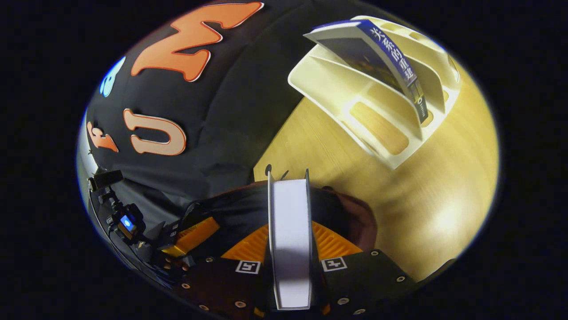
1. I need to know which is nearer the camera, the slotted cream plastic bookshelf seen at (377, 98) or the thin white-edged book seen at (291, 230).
thin white-edged book
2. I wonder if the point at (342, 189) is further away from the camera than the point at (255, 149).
No.
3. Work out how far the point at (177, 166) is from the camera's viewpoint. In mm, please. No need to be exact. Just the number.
544
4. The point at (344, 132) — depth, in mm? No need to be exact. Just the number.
335
